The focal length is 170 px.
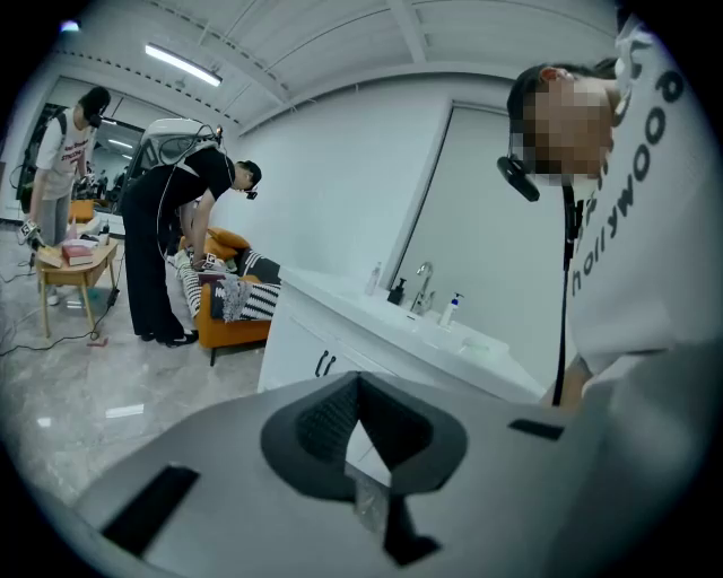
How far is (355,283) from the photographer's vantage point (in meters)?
1.035

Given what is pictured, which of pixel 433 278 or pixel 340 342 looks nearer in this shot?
pixel 340 342

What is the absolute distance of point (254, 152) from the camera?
201.4 centimetres

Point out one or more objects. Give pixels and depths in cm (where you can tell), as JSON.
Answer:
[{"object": "tap", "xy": [424, 277]}, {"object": "person", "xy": [148, 231]}, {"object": "orange sofa", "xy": [234, 333], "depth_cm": 92.4}]

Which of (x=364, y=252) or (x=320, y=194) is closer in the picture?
(x=364, y=252)

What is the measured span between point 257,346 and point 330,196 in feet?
4.406

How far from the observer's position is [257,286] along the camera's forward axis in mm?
973

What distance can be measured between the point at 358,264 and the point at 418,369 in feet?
2.518

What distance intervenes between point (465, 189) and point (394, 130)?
0.687m

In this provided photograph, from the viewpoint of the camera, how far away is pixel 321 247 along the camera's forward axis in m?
1.234

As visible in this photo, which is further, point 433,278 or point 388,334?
point 433,278

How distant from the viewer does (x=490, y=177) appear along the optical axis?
84.7 centimetres

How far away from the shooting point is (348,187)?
45.21 inches

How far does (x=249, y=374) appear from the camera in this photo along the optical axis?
94.9cm

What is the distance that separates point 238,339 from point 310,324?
2.361 feet

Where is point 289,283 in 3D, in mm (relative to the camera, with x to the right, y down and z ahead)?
(-271, -15, 638)

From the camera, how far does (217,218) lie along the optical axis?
246.0cm

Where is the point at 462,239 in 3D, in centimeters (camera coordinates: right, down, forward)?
(64.1, -29.9, 94.8)
